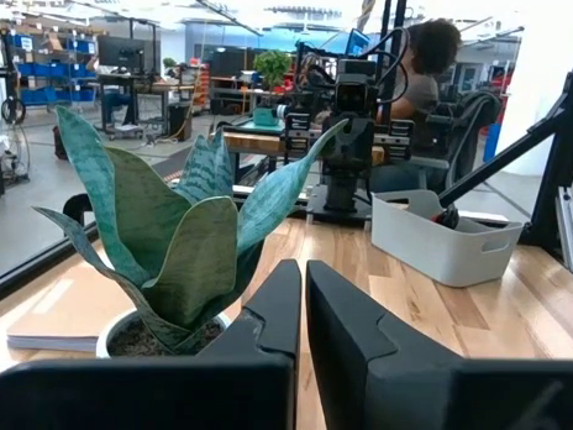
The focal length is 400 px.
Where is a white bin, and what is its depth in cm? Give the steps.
Position in the image: (461, 256)
Edge pixels: (372, 214), (507, 262)
Span in the image = √((507 - 372)² + (262 - 214)²) = 143 px
Real span ≈ 20.6 cm
Depth = focal length · real span / span in the image = 400 · 20.6 / 143 = 57.6 cm
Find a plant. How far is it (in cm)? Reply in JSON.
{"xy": [180, 240], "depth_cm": 19.7}
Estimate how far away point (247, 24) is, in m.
4.709
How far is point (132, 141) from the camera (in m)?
5.381
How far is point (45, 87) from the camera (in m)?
4.701
